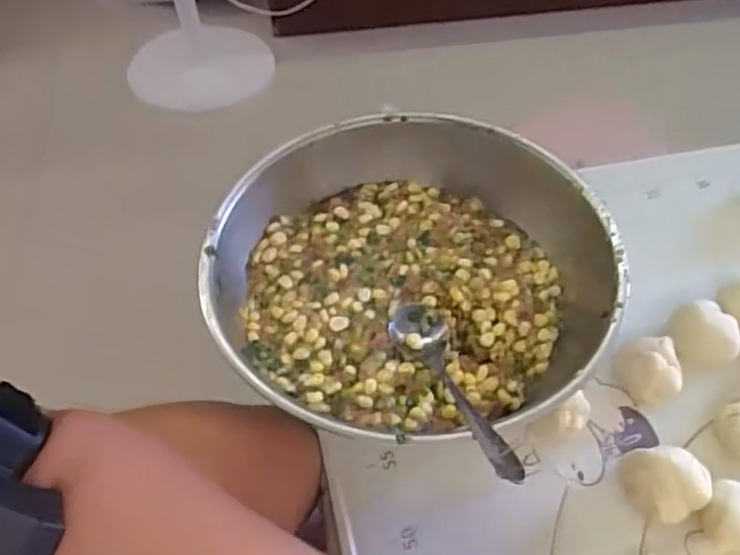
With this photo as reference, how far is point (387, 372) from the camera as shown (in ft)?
1.352

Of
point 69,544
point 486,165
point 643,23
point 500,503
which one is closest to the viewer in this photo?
point 69,544

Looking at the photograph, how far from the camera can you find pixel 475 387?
1.339 ft

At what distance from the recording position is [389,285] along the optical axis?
0.459m

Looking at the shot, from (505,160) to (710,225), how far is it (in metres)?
0.193

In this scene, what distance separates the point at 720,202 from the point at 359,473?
1.275 ft

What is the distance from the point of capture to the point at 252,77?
139.7cm

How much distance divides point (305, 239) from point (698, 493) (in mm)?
306

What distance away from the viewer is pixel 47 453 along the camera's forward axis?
31.5 centimetres

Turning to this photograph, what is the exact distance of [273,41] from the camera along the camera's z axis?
1.483 metres

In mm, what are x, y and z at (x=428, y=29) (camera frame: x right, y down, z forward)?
(144, -598, 1580)

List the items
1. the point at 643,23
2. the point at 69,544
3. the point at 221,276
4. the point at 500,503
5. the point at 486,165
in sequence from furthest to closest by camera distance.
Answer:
the point at 643,23, the point at 486,165, the point at 221,276, the point at 500,503, the point at 69,544

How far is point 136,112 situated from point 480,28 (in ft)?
2.719

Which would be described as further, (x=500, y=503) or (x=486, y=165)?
(x=486, y=165)

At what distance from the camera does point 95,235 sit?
1.628 metres

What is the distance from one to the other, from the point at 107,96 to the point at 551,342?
1484 millimetres

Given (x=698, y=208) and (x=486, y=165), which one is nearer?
(x=486, y=165)

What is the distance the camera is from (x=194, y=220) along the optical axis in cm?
150.5

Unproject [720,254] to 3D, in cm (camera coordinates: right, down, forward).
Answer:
(28.1, -1.9, 50.9)

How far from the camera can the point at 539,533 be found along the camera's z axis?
0.389 m

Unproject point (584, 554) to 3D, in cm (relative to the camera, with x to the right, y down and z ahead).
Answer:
(12.6, 16.2, 38.1)

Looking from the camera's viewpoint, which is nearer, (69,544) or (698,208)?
(69,544)

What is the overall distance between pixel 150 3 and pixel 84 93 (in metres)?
0.298
